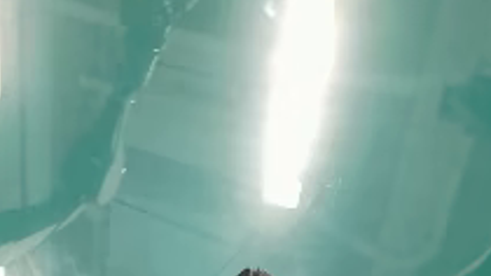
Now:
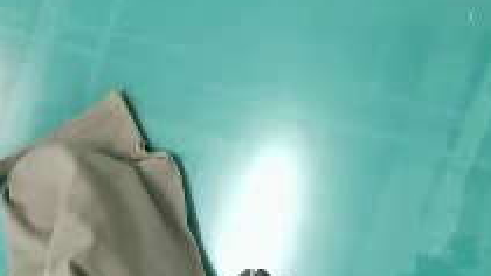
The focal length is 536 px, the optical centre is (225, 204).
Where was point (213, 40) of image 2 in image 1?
out of view
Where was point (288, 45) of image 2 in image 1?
out of view
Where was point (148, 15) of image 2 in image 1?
out of view
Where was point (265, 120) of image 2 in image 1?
out of view
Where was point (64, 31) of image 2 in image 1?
out of view
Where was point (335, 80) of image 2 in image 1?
out of view
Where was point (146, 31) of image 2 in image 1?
out of view
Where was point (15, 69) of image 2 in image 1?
out of view
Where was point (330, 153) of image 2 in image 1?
out of view
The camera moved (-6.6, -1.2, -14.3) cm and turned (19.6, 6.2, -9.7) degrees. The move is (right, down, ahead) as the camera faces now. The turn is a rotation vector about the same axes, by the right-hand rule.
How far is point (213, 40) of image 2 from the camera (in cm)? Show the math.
Same point in image 1: out of view, so can't triangulate
Depth ≈ 52.4 cm
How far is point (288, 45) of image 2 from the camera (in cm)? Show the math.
Same point in image 1: out of view, so can't triangulate
Depth ≈ 49.8 cm
